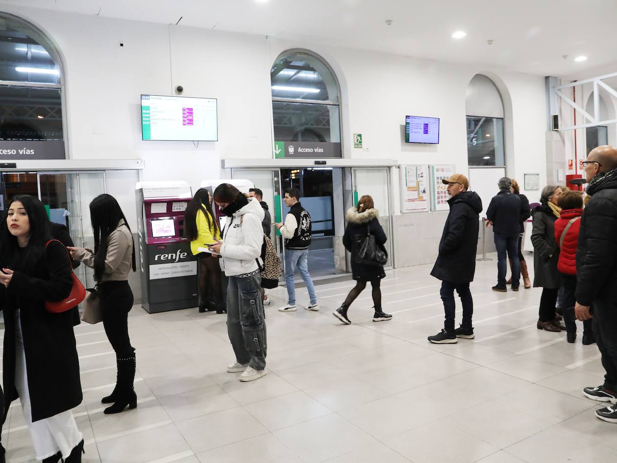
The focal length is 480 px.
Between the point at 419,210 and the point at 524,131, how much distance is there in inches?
141

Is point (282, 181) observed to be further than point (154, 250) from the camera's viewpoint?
Yes

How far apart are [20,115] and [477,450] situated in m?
6.52

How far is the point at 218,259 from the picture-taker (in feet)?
19.5

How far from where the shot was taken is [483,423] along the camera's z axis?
2.73m

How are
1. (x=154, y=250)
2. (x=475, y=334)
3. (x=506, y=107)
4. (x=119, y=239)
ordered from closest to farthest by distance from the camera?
(x=119, y=239)
(x=475, y=334)
(x=154, y=250)
(x=506, y=107)

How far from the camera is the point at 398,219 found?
353 inches

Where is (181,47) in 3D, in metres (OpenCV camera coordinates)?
(-1.82, -2.64, 6.91)

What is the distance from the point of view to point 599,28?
26.6 ft

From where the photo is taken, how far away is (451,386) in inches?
129

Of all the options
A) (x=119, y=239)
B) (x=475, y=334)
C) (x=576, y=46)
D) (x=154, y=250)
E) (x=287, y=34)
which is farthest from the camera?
(x=576, y=46)

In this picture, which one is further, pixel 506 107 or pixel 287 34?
pixel 506 107

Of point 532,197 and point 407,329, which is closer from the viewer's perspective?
point 407,329

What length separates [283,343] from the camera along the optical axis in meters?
4.48

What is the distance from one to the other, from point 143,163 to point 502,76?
308 inches

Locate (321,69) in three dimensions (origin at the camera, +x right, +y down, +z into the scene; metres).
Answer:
(0.24, -2.86, 8.47)

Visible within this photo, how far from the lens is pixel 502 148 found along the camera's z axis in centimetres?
1074

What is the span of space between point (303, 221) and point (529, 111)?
7.72 meters

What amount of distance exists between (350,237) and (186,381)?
2.15 metres

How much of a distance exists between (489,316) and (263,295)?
8.12 ft

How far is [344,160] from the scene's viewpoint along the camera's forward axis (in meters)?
8.10

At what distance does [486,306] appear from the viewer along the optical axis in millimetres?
5595

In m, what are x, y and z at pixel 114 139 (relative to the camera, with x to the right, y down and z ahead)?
(-2.61, -1.23, 6.48)
